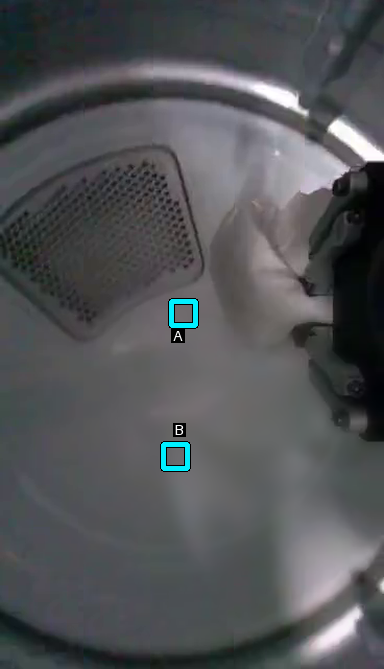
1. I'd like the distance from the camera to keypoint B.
0.307 m
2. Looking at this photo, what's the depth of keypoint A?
0.302 m
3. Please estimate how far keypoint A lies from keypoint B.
0.127 m
